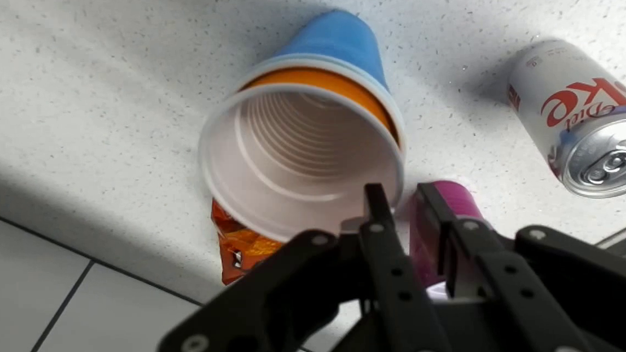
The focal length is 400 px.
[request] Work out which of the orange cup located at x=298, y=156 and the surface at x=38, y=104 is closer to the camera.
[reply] orange cup located at x=298, y=156
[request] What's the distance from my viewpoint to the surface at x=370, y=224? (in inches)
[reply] 5.1
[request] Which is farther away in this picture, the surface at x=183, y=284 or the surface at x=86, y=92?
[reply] surface at x=183, y=284
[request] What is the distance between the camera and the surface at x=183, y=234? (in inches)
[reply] 16.8
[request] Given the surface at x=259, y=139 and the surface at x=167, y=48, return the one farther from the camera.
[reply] surface at x=167, y=48
